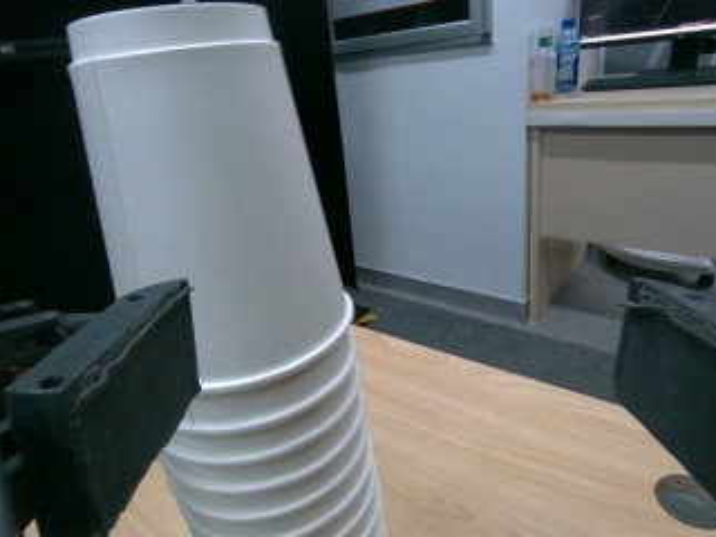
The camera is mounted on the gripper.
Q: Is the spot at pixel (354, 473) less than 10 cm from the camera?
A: no
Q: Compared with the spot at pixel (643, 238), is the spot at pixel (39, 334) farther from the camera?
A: no
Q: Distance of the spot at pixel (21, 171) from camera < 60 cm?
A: no
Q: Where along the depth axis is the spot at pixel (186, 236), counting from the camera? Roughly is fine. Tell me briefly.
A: Close to 15 cm.
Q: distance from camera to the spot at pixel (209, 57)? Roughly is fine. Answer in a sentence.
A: That's 14 cm.
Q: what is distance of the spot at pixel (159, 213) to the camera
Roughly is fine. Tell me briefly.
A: Close to 15 cm.
